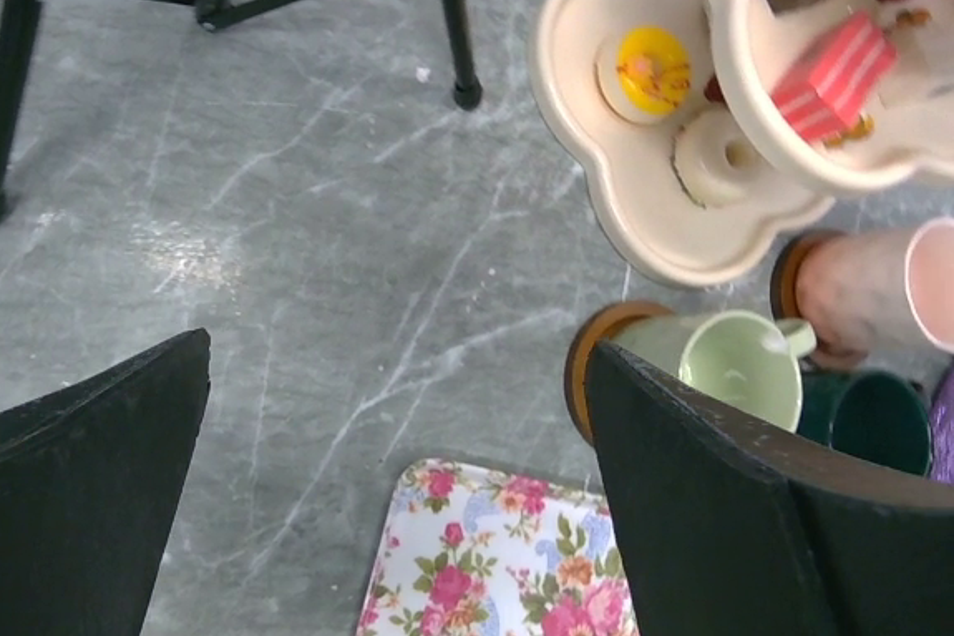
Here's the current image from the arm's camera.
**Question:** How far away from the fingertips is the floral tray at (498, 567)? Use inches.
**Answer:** about 11.8 in

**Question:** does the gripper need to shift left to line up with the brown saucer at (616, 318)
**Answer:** no

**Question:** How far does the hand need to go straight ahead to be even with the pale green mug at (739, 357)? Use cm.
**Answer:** about 13.0 cm

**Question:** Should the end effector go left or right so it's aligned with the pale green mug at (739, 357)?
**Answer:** right

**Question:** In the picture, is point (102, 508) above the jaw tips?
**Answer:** no

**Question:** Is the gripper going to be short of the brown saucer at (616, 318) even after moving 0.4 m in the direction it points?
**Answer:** no

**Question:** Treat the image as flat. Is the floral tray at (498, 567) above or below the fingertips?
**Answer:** below

